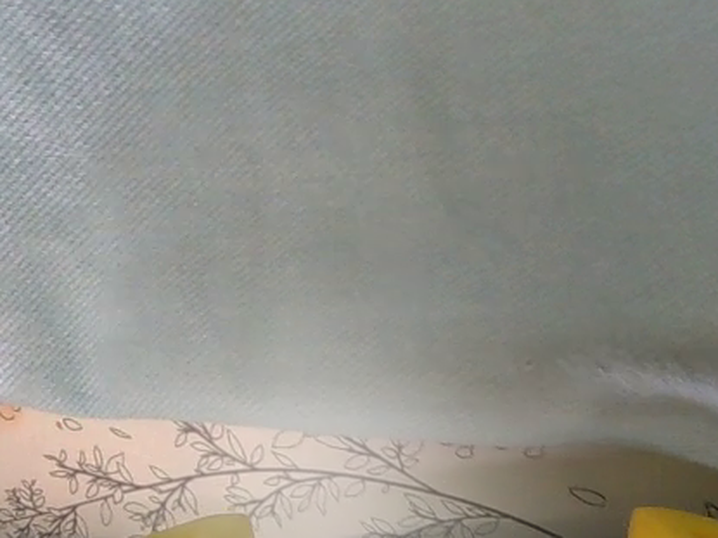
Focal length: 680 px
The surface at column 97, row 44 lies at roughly 13.9 cm from the camera.
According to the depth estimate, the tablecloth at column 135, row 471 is 16.6 cm from the camera.
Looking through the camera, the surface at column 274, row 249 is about 13.8 cm away.
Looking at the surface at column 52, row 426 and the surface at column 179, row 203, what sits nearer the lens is the surface at column 179, row 203.
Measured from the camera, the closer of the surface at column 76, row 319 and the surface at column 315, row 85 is the surface at column 315, row 85.
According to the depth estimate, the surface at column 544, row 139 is 11.4 cm from the camera.
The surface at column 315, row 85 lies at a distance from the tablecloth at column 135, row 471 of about 10.1 cm.
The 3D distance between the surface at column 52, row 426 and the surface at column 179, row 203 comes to 7.0 cm.
